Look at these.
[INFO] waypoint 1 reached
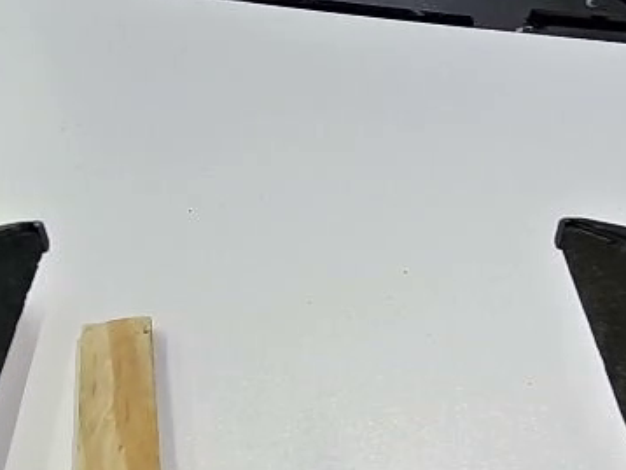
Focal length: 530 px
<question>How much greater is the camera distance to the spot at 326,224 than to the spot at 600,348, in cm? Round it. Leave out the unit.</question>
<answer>18</answer>
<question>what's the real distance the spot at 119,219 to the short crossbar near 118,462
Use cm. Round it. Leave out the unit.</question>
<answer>12</answer>
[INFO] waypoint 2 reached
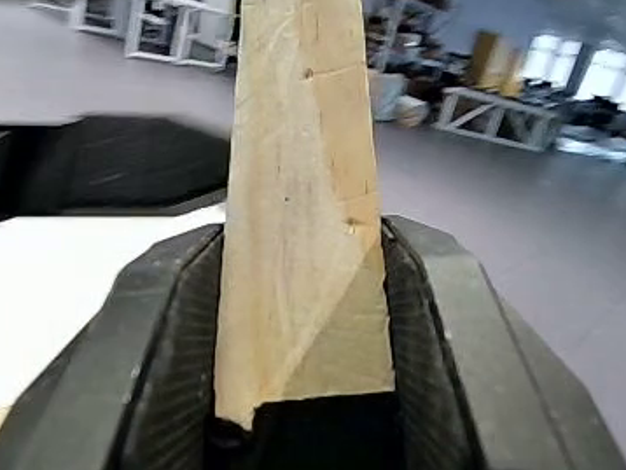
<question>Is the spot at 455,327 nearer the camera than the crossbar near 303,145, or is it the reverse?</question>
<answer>spot at 455,327</answer>
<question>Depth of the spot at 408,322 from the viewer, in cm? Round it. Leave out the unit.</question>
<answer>7</answer>
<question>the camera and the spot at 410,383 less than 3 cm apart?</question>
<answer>no</answer>
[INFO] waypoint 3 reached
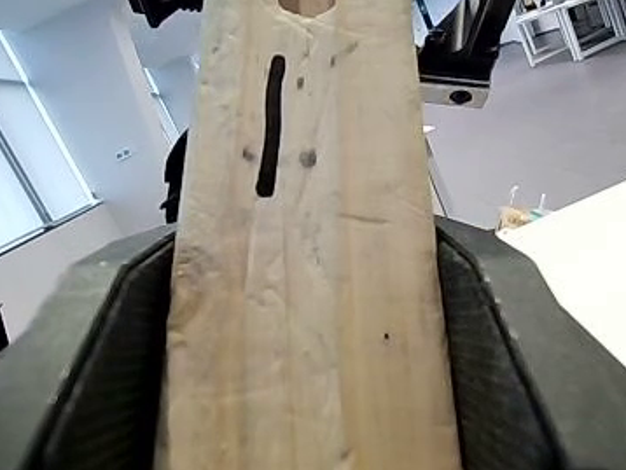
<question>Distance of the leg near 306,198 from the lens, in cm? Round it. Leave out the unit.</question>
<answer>8</answer>
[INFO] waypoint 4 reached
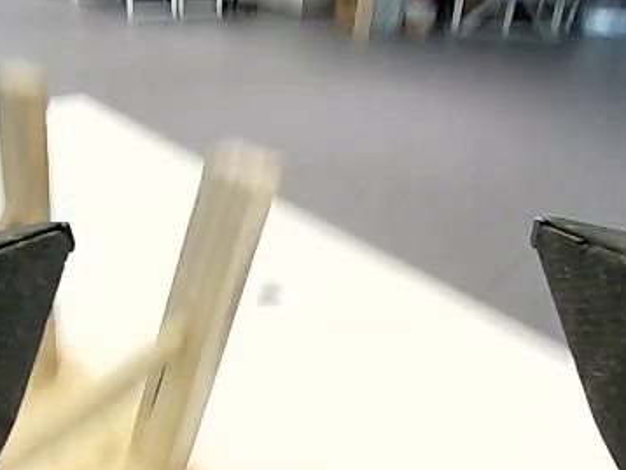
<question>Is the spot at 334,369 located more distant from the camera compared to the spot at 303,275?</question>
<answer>no</answer>
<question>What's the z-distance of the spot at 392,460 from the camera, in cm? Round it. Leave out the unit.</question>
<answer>39</answer>
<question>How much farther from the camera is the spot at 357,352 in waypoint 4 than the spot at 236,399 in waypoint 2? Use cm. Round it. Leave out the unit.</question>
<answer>40</answer>
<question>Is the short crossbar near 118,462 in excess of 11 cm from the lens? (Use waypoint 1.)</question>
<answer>yes</answer>
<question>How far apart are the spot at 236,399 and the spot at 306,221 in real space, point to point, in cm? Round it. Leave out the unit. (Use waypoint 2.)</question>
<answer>3</answer>
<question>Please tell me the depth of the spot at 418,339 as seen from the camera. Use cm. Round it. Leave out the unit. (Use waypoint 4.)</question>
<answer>50</answer>
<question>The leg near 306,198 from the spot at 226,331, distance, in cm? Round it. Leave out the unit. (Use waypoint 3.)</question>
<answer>2</answer>
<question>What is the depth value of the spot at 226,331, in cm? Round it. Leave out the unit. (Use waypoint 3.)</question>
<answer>7</answer>
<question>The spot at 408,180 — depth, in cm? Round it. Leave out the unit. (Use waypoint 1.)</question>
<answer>30</answer>
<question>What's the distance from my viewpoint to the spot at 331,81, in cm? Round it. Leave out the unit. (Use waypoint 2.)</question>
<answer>10</answer>
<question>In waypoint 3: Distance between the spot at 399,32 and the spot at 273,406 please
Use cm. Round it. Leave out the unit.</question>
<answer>6</answer>
